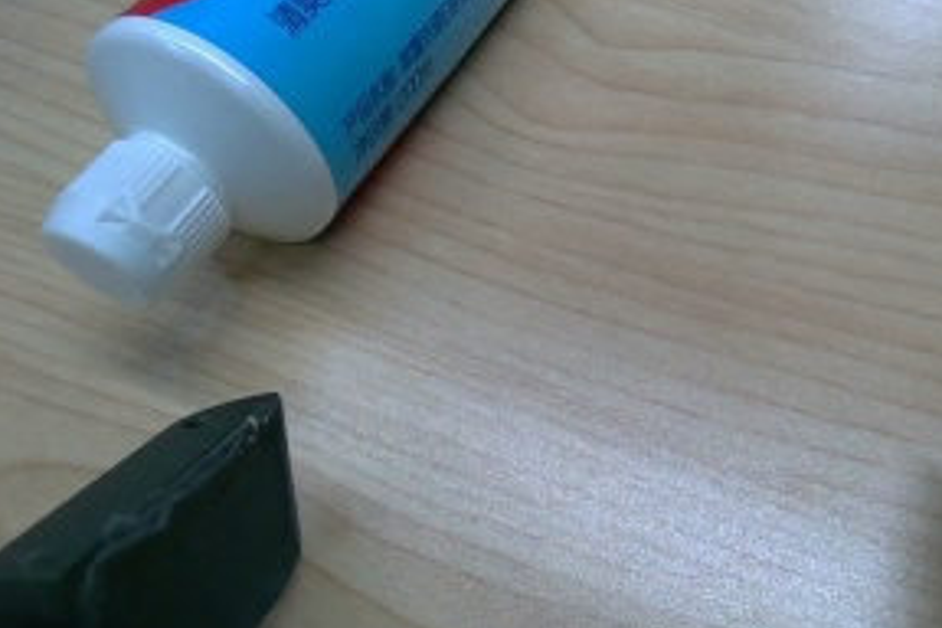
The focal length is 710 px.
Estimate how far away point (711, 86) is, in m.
0.137
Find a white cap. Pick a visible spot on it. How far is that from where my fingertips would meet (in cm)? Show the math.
Where the fingertips would meet: pixel (634, 420), depth ≈ 11.2 cm
White cap: pixel (139, 217), depth ≈ 9.0 cm
Ahead = object depth - fingertip depth = 9.0 - 11.2 = -2.2 cm
Right of the fingertips ≈ -6.5 cm
Down from the fingertips ≈ -2.7 cm
Straight-line distance = sqrt(ahead^2 + right^2 + down^2) = sqrt((-2.2)^2 + (-6.5)^2 + (-2.7)^2) = 7.4 cm
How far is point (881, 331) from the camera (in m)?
0.114
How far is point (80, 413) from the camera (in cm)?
10.8
